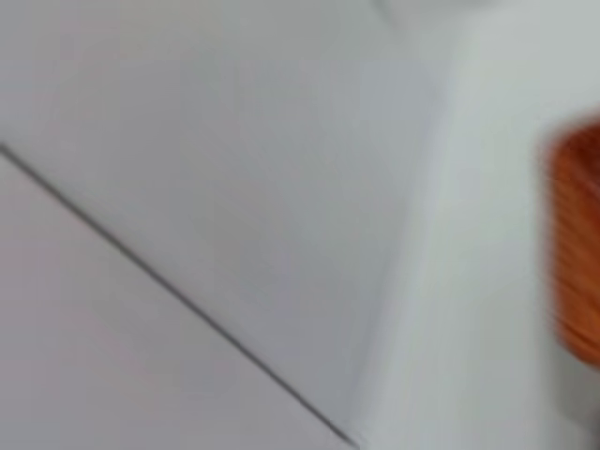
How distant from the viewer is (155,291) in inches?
16.26

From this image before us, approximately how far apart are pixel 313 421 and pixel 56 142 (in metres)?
0.31

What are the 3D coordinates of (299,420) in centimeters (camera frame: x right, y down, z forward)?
(0.5, 16.6, 49.4)

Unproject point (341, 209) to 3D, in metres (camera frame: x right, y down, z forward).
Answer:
(0.050, -0.019, 0.593)

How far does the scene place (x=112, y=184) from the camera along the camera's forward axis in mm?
400

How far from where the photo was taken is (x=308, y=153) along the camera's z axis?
57.0cm

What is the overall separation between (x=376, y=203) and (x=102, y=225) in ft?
1.04

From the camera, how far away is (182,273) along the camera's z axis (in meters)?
0.43

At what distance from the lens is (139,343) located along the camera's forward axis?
401mm

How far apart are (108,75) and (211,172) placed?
10.8 cm

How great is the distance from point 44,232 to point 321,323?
0.852 ft

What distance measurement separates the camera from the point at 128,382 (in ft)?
1.29

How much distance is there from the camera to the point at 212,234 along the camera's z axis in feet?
1.51

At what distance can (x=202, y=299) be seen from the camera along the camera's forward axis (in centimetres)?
44.1
